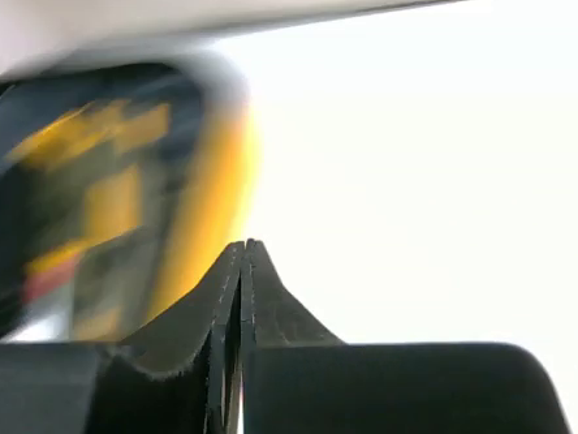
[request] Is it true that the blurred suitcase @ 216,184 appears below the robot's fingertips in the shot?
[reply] no
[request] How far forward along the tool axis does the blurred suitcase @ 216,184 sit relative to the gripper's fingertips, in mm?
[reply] 241 millimetres
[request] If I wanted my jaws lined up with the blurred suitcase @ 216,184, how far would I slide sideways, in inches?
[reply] 1.5 inches to the left
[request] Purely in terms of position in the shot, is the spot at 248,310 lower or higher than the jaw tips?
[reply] lower
